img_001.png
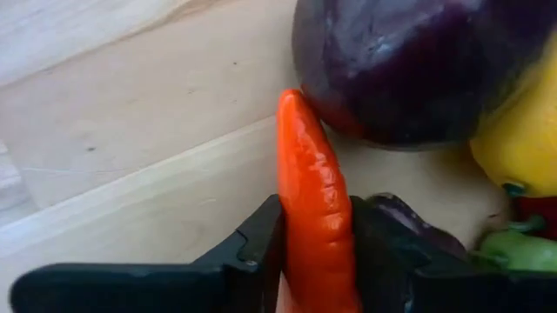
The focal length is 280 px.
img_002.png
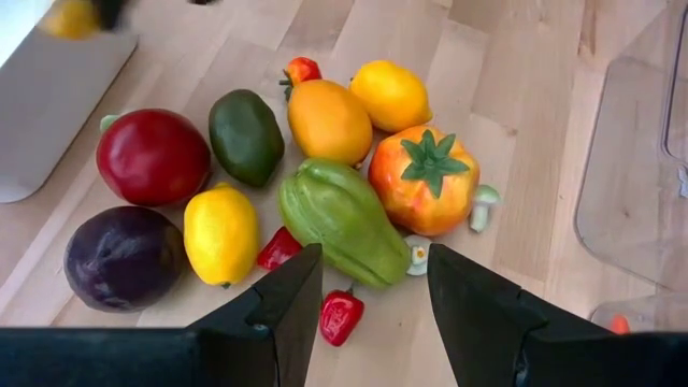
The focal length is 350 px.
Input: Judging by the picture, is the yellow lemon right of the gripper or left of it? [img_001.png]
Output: Right.
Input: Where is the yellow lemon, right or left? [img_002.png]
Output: Left.
